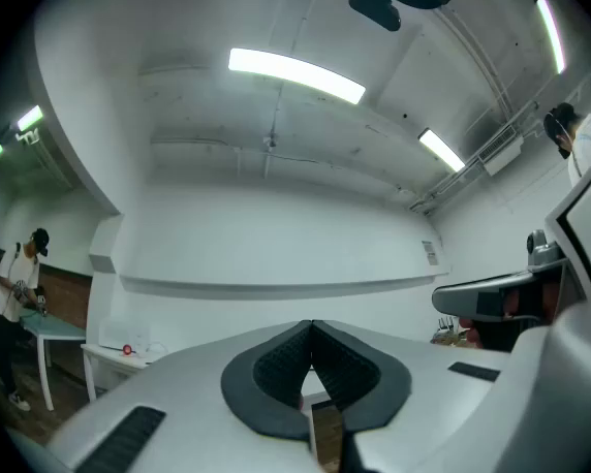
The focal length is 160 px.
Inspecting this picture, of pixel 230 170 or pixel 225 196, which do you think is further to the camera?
pixel 230 170

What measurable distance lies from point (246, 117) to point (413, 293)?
12.113ft

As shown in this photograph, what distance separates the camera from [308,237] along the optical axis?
1997 millimetres

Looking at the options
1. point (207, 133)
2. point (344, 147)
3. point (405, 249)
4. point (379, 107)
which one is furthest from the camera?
point (405, 249)

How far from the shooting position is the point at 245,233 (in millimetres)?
1796

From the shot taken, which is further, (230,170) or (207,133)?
(230,170)

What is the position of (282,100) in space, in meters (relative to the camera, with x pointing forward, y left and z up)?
(1.544, 0.186, 1.618)

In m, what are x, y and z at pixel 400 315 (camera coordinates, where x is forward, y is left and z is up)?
(1.925, -1.598, -1.220)

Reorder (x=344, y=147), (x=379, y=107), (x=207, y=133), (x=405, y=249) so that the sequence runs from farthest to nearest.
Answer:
(x=405, y=249) > (x=344, y=147) > (x=207, y=133) > (x=379, y=107)

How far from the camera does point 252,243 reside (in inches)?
69.53

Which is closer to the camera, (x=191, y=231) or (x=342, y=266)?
(x=191, y=231)

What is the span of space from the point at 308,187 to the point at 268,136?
3.424 ft

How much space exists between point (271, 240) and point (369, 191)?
2.055 m

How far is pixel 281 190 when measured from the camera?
7.367ft

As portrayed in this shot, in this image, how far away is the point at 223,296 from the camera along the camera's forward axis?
5.069ft

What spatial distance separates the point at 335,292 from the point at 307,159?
71.12 inches

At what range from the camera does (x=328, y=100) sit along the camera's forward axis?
4.782 feet

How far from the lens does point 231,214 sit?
1.865m

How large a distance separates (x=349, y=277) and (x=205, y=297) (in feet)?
5.591

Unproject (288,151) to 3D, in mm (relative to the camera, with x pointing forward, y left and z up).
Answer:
(2004, 106, 1165)

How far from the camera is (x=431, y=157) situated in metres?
2.036

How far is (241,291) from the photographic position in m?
1.618

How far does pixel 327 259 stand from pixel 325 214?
71.6 centimetres
